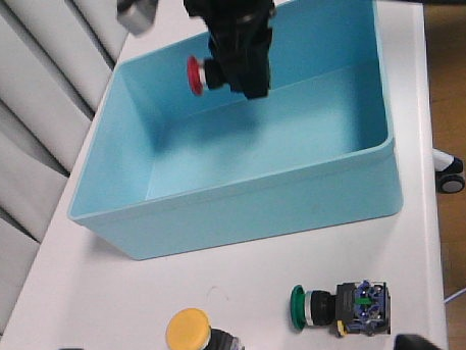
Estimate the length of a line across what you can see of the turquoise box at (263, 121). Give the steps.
Physical size ≈ 31.4 cm
Endpoints: (88, 153), (386, 100)
Size in pixels = sqrt((386 - 88)^2 + (153 - 100)^2) = 303 px
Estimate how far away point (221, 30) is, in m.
0.40
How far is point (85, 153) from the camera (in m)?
0.70
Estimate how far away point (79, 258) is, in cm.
58.5
